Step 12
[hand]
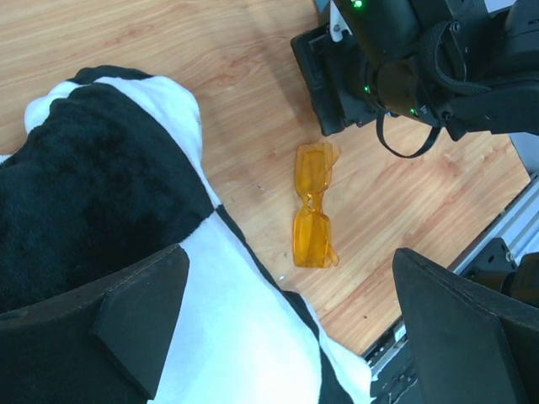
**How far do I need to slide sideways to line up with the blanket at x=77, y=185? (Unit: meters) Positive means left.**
0.115

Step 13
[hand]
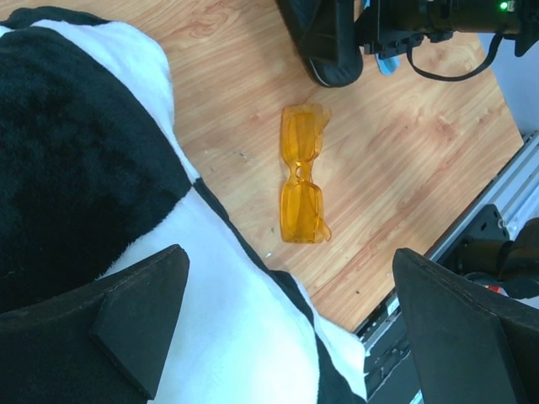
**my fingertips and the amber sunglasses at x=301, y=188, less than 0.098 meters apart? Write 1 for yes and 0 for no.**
0

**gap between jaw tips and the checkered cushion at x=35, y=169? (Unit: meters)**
0.110

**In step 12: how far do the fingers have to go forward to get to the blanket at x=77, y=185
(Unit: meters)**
0.050

